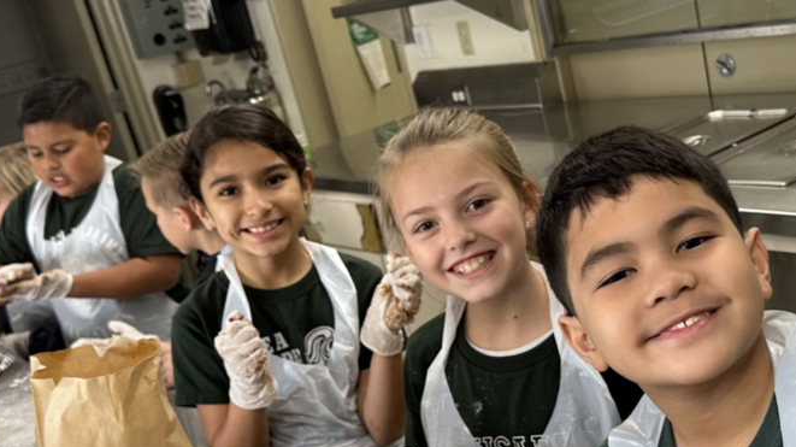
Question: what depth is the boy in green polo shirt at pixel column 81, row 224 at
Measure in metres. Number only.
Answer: 3.11

